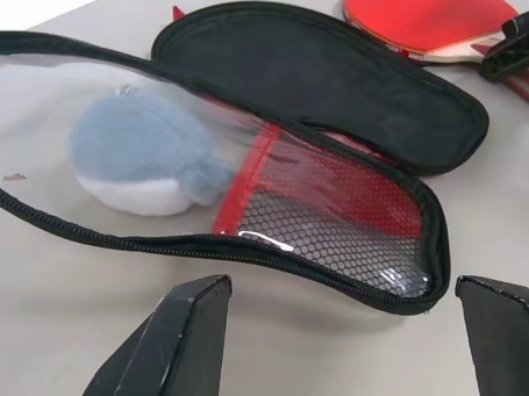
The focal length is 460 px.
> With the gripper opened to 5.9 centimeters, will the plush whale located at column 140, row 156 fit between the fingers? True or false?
false
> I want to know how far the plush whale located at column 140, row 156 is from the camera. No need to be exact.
That's 22 centimeters.
